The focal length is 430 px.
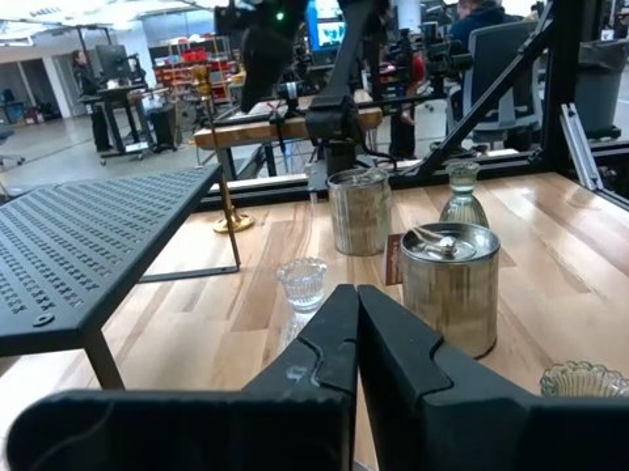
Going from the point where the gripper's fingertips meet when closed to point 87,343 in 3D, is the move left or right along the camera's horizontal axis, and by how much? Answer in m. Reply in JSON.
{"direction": "left", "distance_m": 0.125}

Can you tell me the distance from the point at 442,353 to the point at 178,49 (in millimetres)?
4519

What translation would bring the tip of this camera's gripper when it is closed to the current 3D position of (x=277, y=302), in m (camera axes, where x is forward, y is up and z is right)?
(0.357, -0.054, -0.052)

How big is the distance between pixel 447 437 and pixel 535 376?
0.325 meters

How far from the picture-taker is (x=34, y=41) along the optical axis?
3.928 m

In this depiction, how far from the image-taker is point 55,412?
3.5 centimetres

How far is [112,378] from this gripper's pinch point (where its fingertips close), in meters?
0.177

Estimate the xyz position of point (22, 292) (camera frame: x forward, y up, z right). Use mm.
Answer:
(254, -34, -175)

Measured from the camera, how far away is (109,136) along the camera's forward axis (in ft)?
13.847

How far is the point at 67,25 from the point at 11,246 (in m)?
4.509

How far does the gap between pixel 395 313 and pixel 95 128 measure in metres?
4.647

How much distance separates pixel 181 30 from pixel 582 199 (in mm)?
4169

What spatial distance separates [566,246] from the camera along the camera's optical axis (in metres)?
0.497

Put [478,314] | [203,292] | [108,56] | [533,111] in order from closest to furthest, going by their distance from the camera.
[478,314] → [203,292] → [533,111] → [108,56]

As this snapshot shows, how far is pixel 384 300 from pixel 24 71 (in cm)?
512.6

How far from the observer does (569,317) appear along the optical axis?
0.379 metres

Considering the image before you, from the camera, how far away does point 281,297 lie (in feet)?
1.568

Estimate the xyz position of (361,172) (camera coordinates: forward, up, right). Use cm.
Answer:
(56.1, 8.4, 6.1)

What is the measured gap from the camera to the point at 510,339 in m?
0.362

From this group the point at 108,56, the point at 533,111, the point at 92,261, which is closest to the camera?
the point at 92,261

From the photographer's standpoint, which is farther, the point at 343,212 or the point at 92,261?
the point at 343,212

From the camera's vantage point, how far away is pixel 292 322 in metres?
0.429

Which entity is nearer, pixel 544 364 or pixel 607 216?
pixel 544 364

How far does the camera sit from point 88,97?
157.39 inches

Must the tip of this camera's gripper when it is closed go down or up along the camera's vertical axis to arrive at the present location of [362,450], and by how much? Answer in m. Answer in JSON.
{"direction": "down", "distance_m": 0.113}

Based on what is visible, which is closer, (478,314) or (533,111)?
(478,314)

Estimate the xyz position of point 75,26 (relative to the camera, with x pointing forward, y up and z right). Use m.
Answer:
(3.854, 1.901, -2.175)
